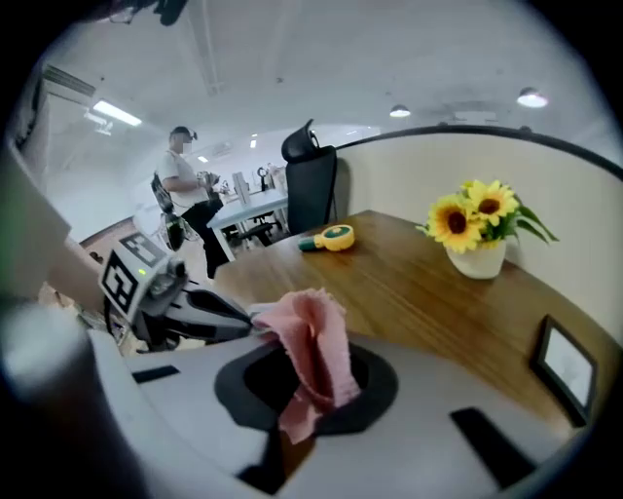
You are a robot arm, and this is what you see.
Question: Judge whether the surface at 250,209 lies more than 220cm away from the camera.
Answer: No.

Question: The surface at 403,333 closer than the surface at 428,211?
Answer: Yes.

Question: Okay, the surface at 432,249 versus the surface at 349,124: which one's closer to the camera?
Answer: The surface at 432,249.

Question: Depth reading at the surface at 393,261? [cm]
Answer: Around 28.6cm.

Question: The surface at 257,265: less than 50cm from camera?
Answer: Yes.

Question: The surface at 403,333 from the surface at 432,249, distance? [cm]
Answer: Around 23.1cm.

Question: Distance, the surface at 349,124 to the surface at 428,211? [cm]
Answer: Around 461.8cm.

